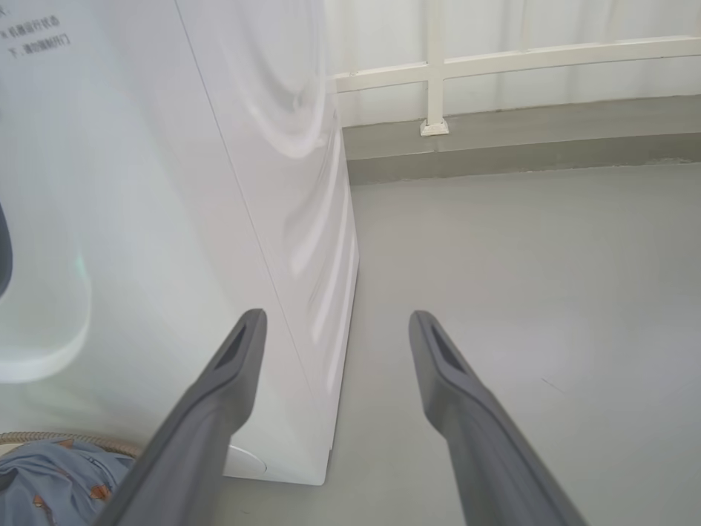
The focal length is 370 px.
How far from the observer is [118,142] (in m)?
0.158

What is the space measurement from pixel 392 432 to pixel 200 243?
1.277ft

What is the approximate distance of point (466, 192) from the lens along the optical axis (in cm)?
94.5

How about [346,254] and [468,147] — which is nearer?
[346,254]

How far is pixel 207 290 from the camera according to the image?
0.211 metres

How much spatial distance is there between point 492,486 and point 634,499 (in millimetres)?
472

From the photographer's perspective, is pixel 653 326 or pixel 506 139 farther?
pixel 506 139

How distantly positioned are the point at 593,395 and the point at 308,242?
422 mm

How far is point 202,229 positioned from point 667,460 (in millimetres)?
542

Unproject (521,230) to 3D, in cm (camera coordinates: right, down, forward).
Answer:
(35.8, -6.8, 79.1)

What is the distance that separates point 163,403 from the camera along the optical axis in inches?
11.91

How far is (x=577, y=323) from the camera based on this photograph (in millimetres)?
576

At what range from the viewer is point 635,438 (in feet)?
1.399

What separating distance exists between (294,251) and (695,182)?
0.986 metres

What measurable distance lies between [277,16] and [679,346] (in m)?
0.651

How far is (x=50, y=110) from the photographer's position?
0.151 m

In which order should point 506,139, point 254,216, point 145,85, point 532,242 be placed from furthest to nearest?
point 506,139, point 532,242, point 254,216, point 145,85

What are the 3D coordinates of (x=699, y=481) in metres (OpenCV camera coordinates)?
(0.379, 0.236, 0.380)

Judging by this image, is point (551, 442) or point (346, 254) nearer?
point (551, 442)

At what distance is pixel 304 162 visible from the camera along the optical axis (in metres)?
0.375

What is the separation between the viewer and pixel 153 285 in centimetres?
21.2

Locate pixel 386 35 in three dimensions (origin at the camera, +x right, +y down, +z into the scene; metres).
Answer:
(0.091, -0.591, 0.994)

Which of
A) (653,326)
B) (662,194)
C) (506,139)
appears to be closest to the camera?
(653,326)
